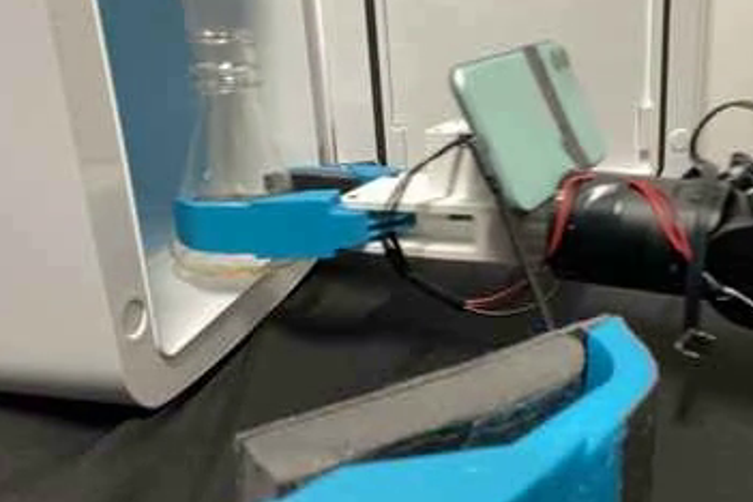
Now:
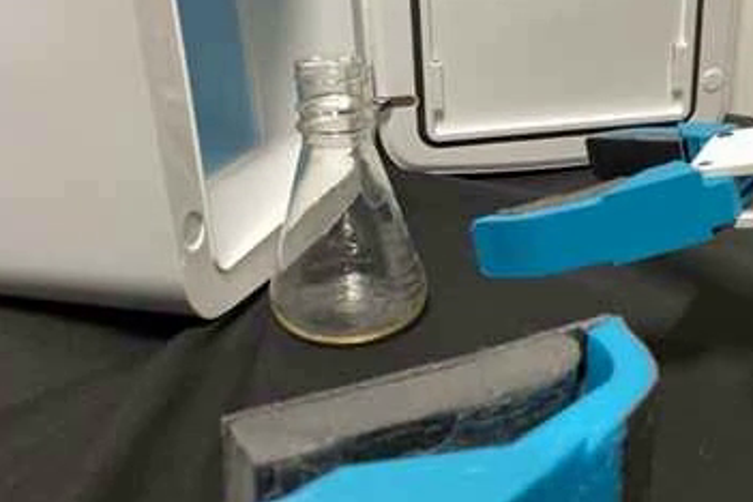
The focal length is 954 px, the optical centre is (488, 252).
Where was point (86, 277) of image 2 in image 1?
[23, 368]
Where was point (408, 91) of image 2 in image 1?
[370, 157]
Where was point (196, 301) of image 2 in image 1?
[136, 391]
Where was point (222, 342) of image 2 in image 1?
[169, 429]
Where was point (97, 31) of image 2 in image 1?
[28, 119]
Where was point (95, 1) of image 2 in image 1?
[26, 89]
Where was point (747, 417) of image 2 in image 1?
out of view
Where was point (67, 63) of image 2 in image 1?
out of view
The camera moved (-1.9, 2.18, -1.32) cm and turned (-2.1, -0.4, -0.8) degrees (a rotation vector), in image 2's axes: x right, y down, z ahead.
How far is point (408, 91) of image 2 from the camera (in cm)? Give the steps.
Match in image 1: (370, 157)
Lens distortion: small
Corrected for the turn = (370, 157) rotated by (2.1, 0.4, 0.8) degrees = (378, 120)
Shift in x = 378 - 408 = -30 px
Pixels from centre = 378 - 488 = -110 px
Depth = (focal length * move right - pixels from centre * move ahead) / shift = (954 * (-1.9) - (-110) * (-1.32)) / (-30) = (-1812.6 - 145.2) / (-30) = -1957.8 / (-30) = 65.3 cm
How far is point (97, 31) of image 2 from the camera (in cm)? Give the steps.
Match in image 1: (28, 119)
Lens distortion: too large to triangulate
Estimated depth ≈ 40.9 cm
